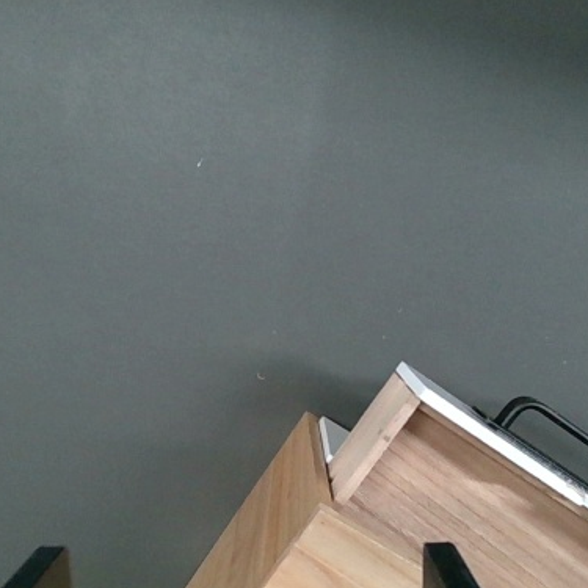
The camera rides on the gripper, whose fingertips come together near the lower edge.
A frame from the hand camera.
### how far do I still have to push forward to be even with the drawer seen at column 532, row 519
Approximately 31.4 cm

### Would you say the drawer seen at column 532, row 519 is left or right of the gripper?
Right

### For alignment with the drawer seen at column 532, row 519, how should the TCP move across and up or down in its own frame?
Right by 20.6 cm / down by 9.8 cm

